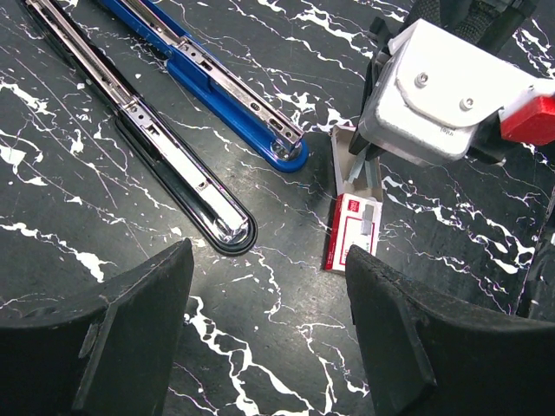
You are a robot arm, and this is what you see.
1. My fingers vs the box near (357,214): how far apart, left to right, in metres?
right by 0.076
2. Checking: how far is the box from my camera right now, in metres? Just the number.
0.294
